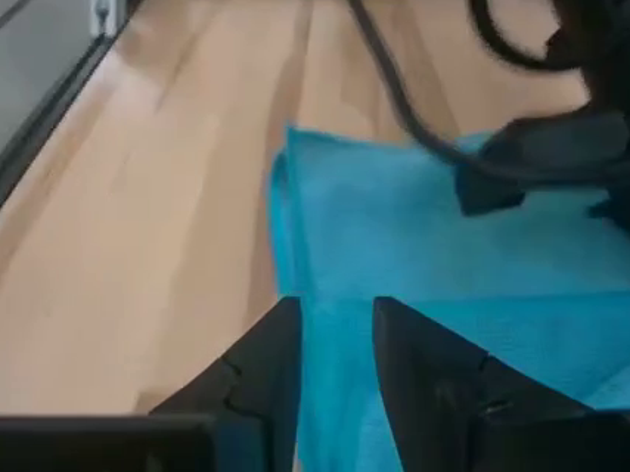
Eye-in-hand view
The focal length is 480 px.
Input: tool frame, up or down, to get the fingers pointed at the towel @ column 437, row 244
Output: Down
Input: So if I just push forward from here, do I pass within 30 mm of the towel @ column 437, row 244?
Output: No
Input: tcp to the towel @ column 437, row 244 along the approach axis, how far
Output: 93 mm
